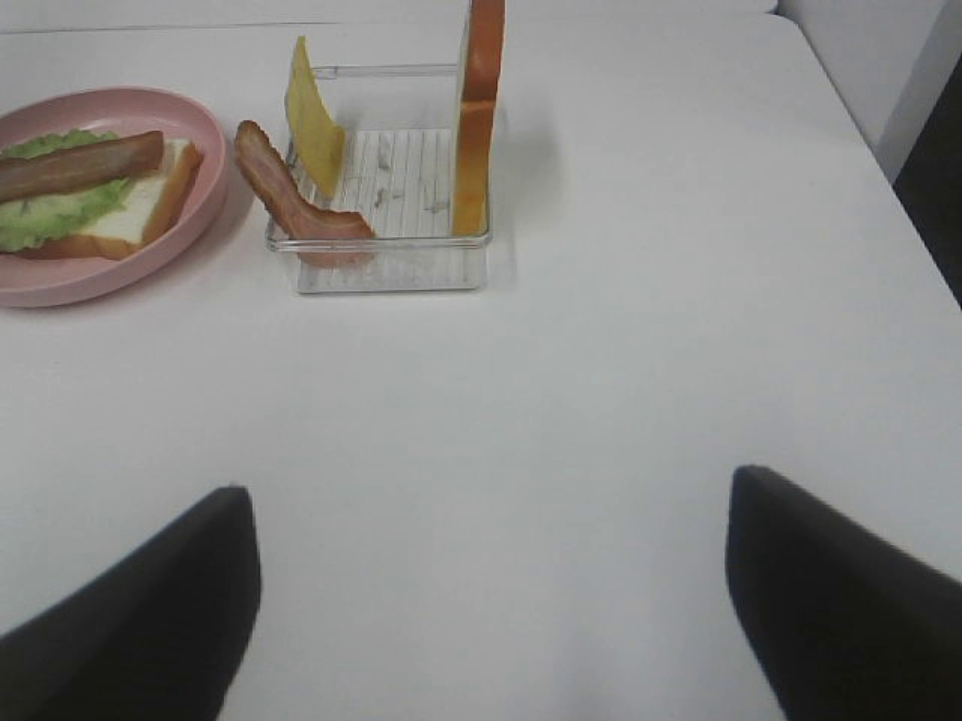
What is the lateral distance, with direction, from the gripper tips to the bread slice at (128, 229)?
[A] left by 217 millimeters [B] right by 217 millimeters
A
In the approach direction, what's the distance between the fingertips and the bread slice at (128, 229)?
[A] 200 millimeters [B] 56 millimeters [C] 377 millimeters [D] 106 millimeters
C
